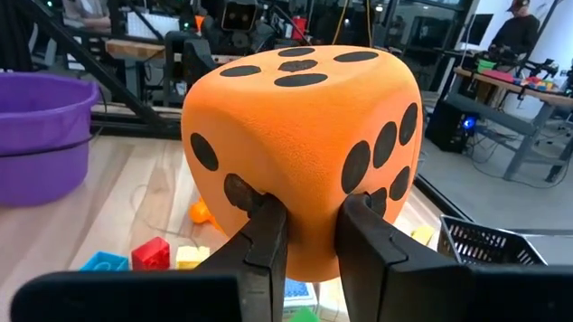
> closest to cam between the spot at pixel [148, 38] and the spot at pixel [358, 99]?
the spot at pixel [358, 99]
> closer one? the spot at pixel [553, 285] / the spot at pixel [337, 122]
the spot at pixel [553, 285]
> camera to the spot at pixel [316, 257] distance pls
3.9 in
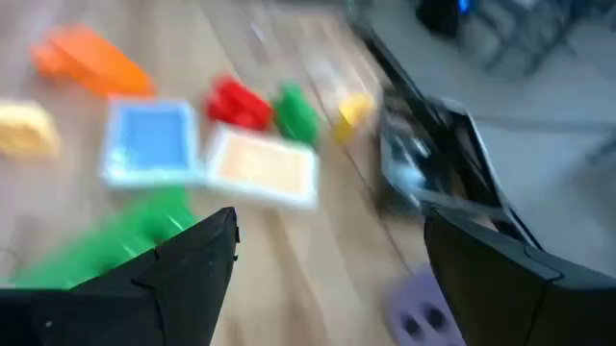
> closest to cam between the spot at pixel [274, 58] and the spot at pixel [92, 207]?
the spot at pixel [92, 207]
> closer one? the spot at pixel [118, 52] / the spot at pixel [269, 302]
the spot at pixel [269, 302]
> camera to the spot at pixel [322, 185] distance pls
11.9 in
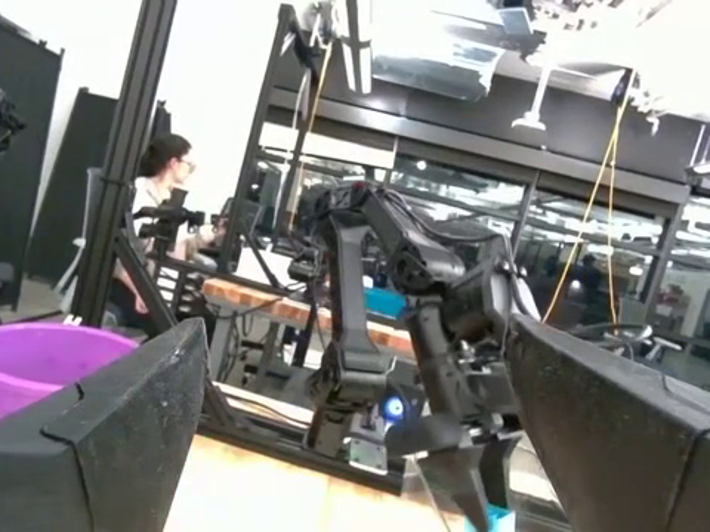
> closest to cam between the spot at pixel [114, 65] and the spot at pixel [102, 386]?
the spot at pixel [102, 386]
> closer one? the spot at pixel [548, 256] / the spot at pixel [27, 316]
the spot at pixel [27, 316]
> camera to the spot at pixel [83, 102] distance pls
132.3 in
